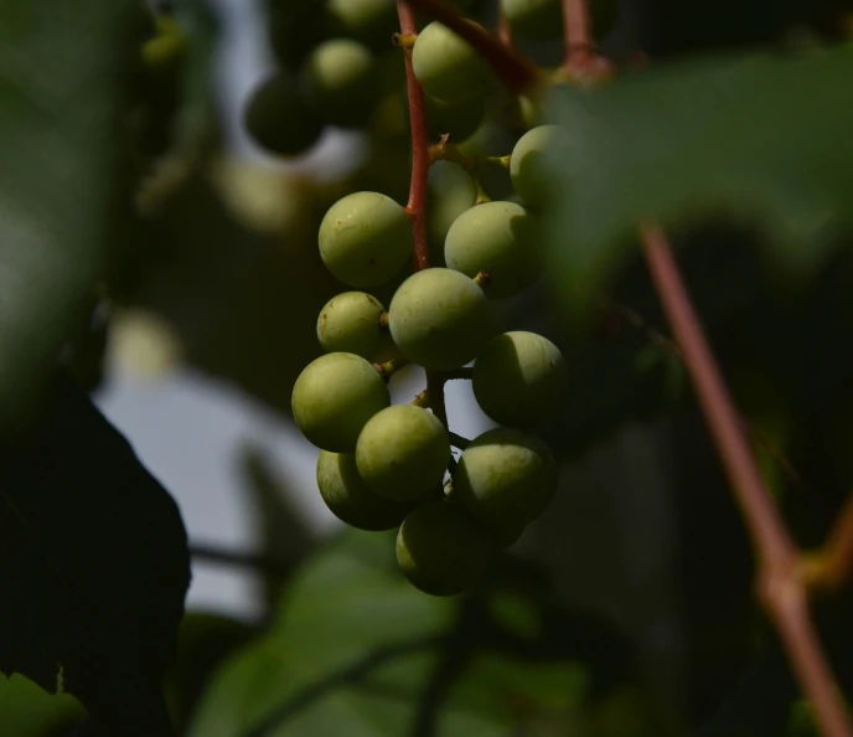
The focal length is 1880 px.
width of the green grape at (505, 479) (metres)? 0.014
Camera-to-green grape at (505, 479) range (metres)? 0.259
